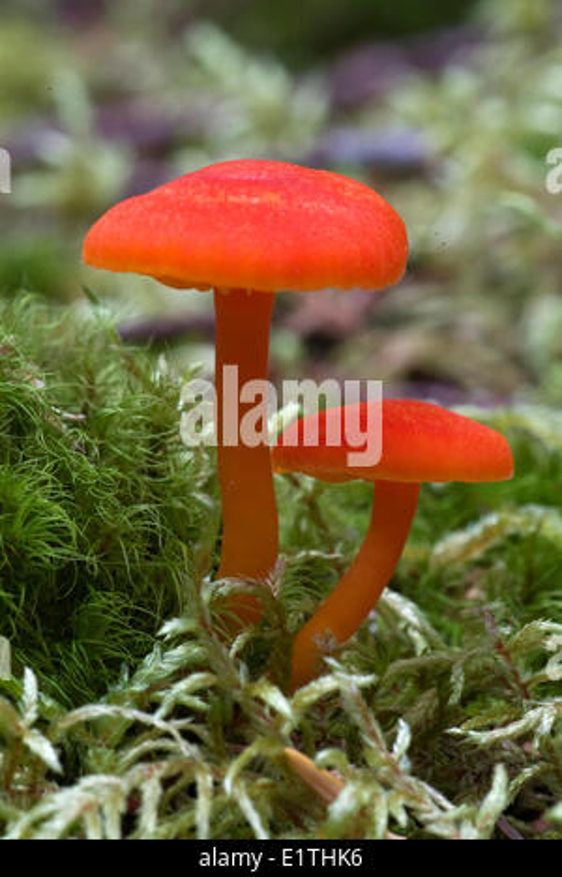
Compute the depth of the red mushroom @ <246, 274> in camera coordinates.
A) 135 mm
B) 210 mm
C) 507 mm
D) 327 mm
A)
Depth of the surface at <250, 210> from the viewer?
A) 72 mm
B) 141 mm
C) 37 mm
D) 19 mm
B)
How far is the surface at <12, 401> from me, looking through this camera?
A) 88 mm
B) 166 mm
B)
The surface at <113, 654> is how far from the camera?
A) 324 mm
B) 79 mm
C) 160 mm
C)
distance from camera to the surface at <349, 448>?
A) 151 mm
B) 1334 mm
C) 646 mm
D) 313 mm
A)
Work out how far the red mushroom @ <246, 274> is from the surface at <113, 654>.
A) 52 mm
B) 28 mm
A)
